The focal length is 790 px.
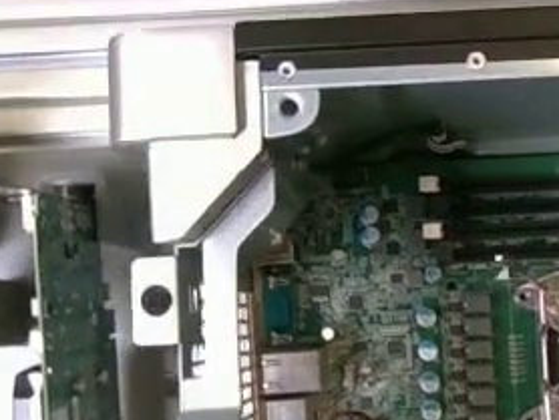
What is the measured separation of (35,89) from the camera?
0.407 meters

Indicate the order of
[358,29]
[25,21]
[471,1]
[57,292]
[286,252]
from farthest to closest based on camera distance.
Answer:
1. [25,21]
2. [471,1]
3. [286,252]
4. [57,292]
5. [358,29]

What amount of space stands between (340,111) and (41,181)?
0.668ft

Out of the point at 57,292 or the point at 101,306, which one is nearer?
the point at 57,292

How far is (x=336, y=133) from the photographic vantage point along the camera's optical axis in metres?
0.297

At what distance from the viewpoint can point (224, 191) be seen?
0.214 m

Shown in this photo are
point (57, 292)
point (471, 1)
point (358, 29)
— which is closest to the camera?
point (358, 29)

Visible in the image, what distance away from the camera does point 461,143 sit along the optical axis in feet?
1.095

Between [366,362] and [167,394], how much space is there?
0.315 ft

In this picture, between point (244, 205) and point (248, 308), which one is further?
point (248, 308)

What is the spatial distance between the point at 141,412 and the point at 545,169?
8.49 inches

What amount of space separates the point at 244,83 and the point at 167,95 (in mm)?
20

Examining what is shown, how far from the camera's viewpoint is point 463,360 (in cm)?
33.9

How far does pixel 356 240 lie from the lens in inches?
13.97

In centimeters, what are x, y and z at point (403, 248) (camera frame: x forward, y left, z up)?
(35.1, -5.5, -1.7)

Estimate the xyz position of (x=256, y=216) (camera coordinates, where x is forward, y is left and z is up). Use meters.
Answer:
(0.224, 0.006, -0.002)

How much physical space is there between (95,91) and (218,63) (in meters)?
0.202

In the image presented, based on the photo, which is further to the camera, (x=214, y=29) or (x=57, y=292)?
(x=57, y=292)

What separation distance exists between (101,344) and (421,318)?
137 millimetres

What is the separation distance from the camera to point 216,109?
0.701ft

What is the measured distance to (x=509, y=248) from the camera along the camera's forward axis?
1.123 ft

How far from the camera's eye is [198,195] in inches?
8.45

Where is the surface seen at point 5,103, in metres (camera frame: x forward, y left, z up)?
(0.409, 0.130, 0.050)
